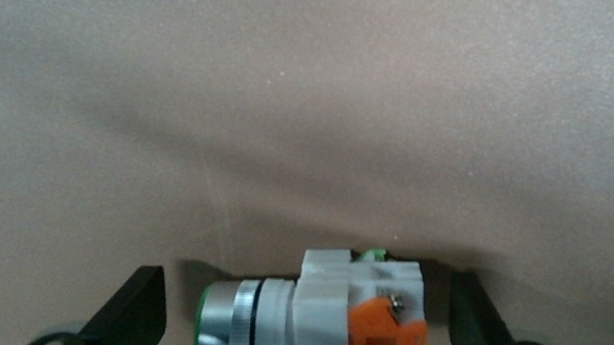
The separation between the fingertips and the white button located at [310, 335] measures 4 cm.
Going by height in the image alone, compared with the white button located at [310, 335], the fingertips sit higher.
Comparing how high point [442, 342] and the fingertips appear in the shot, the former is lower.
